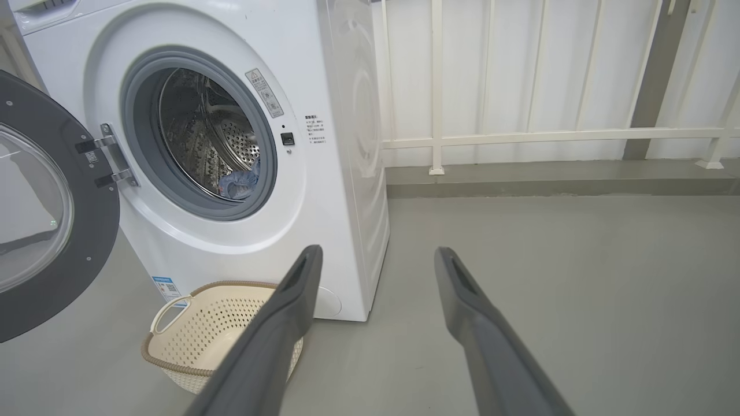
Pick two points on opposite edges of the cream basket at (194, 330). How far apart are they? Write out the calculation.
Physical span ≈ 22.9 cm
Opposite edges: (164, 371), (231, 281)
Span in the image = √((231 - 164)² + (371 - 281)²) = 112 px
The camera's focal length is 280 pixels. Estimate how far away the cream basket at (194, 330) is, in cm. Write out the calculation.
Distance from the camera = focal length · physical span / span in the image = 280 · 22.9 / 112 = 57.2 cm
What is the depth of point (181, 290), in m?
0.718
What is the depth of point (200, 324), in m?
0.640
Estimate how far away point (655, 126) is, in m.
1.110
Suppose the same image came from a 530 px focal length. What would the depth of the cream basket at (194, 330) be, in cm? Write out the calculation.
Distance from the camera = focal length · physical span / span in the image = 530 · 22.9 / 112 = 108.4 cm
